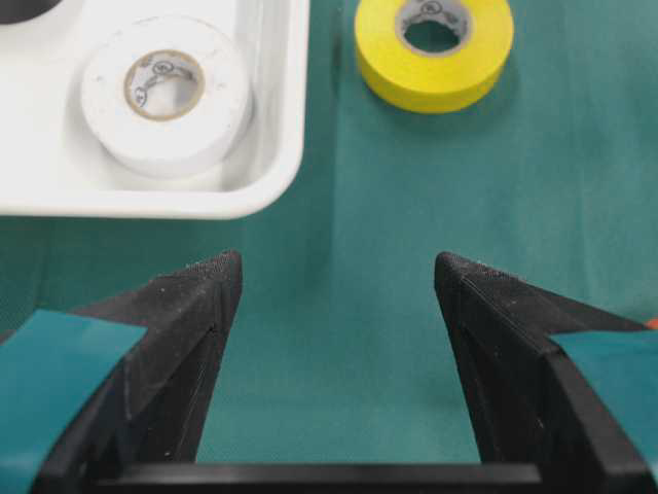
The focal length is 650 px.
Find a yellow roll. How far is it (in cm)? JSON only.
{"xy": [418, 81], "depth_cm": 27.1}
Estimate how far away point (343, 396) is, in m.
0.244
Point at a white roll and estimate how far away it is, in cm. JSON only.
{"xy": [168, 87], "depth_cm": 29.2}
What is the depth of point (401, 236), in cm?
26.5
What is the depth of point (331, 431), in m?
0.240
